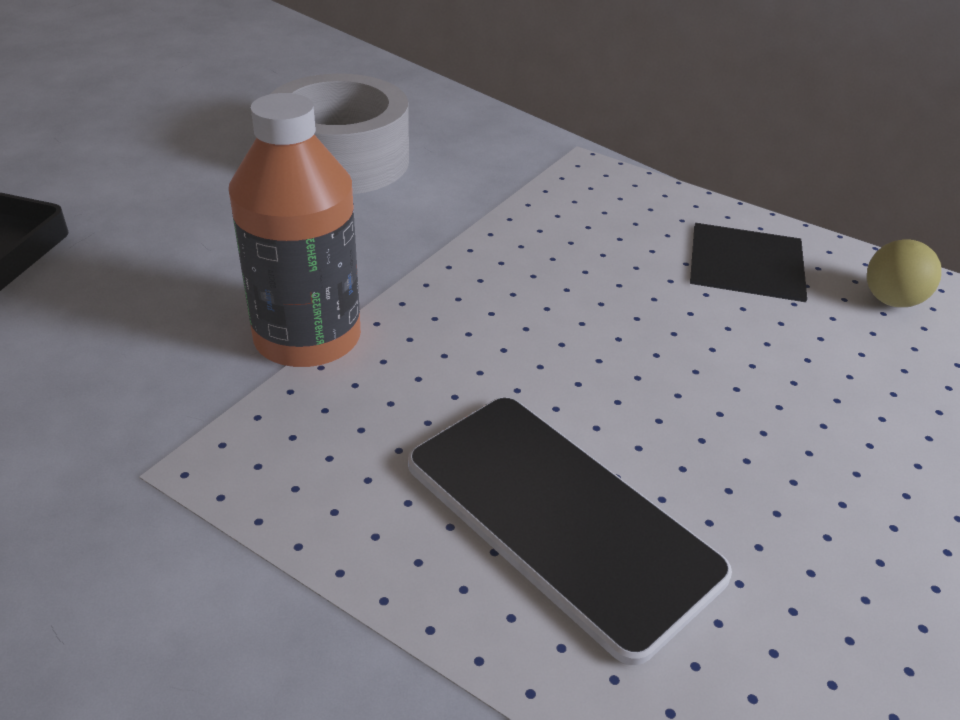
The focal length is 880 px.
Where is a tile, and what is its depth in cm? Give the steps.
Location: (748, 262)
Edge pixels: (692, 253), (804, 270)
Span in pixels = √((804 - 692)² + (270 - 253)²) = 113 px
Real span ≈ 7.4 cm
Depth = focal length · real span / span in pixels = 880 · 7.4 / 113 = 57.6 cm
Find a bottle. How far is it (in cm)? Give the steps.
Location: (296, 238)
Edge pixels: (275, 93), (317, 365)
Span in pixels = √((317 - 275)² + (365 - 93)²) = 275 px
Real span ≈ 14.8 cm
Depth = focal length · real span / span in pixels = 880 · 14.8 / 275 = 47.4 cm
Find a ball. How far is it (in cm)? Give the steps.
Location: (904, 273)
Edge pixels: (888, 243), (918, 303)
Span in pixels = √((918 - 888)² + (303 - 243)²) = 67 px
Real span ≈ 4.1 cm
Depth = focal length · real span / span in pixels = 880 · 4.1 / 67 = 53.9 cm
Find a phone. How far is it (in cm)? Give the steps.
Location: (572, 528)
Edge pixels: (461, 419), (687, 623)
Span in pixels = √((687 - 461)² + (623 - 419)²) = 304 px
Real span ≈ 15.2 cm
Depth = focal length · real span / span in pixels = 880 · 15.2 / 304 = 44.0 cm
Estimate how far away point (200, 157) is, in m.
0.680
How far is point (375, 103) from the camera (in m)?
0.685
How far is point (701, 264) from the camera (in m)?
0.589
